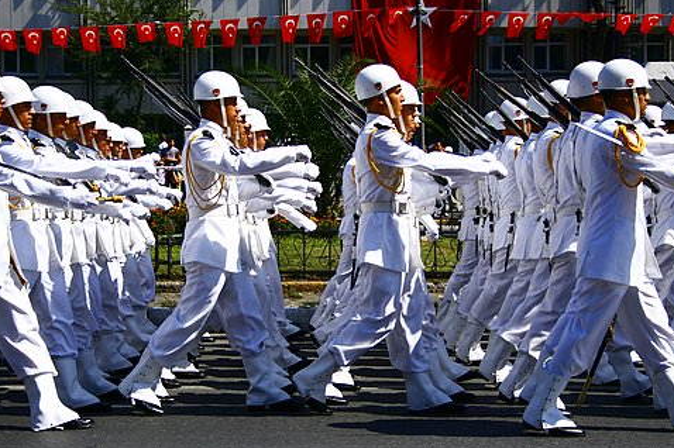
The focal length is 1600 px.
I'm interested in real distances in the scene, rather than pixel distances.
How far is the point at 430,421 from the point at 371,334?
0.72 metres

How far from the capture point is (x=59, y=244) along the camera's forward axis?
478 inches

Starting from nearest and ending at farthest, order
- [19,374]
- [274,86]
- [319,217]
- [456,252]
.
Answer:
[19,374]
[456,252]
[319,217]
[274,86]

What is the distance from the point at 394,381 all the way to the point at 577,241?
2745 mm

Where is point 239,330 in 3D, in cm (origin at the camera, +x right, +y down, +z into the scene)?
(-68, 74, 1113)

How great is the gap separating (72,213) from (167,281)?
290 inches

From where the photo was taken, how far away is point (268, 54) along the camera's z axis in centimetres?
5262

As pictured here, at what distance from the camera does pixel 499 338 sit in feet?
39.7

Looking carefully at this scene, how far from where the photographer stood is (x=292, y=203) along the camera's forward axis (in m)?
14.0

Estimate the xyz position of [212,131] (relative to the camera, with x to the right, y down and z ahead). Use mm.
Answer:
(-865, -640, 11087)

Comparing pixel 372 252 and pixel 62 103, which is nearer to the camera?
pixel 372 252

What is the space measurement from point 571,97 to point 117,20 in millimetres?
37894

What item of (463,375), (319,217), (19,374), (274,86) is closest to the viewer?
(19,374)

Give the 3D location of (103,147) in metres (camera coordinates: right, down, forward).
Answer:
(-2.20, -0.72, 15.08)

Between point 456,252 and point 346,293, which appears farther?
point 456,252

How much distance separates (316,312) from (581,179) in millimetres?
6708

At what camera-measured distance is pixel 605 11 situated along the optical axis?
49956 mm

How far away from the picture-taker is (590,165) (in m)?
9.80

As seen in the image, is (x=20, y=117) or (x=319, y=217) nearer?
(x=20, y=117)

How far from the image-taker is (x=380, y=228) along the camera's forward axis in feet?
35.4

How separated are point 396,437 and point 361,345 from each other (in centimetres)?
110

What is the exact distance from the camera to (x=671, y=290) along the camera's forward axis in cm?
1400

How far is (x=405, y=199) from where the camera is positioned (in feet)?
36.0
